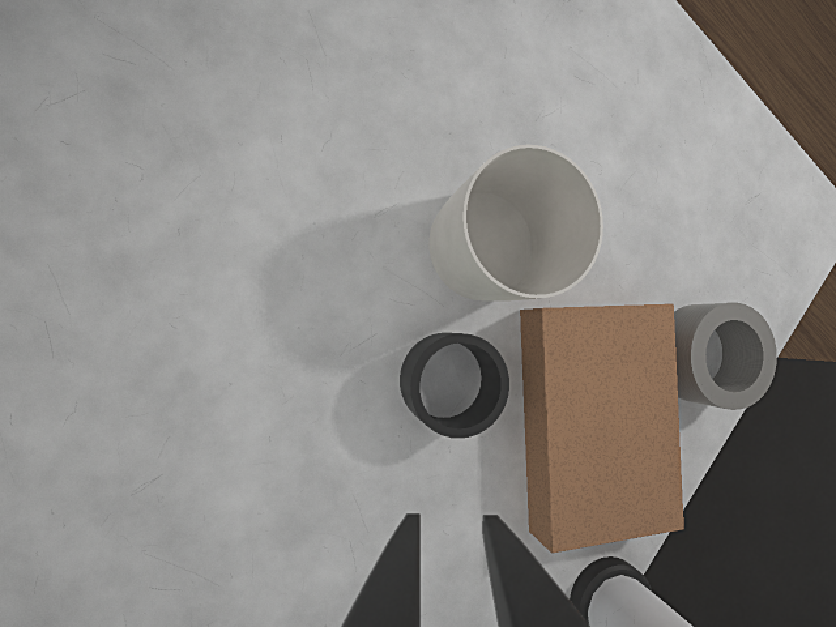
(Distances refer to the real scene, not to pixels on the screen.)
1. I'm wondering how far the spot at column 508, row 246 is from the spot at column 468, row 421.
18 centimetres
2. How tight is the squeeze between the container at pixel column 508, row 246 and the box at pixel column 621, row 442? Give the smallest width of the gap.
2 centimetres
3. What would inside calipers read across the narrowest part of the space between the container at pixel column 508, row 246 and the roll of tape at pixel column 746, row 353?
17 centimetres
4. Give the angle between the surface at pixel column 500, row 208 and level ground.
0°
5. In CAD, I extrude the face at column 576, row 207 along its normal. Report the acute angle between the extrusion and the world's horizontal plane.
1°
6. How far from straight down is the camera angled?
14°
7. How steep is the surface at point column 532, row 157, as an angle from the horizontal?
90°
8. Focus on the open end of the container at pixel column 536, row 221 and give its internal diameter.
11 centimetres
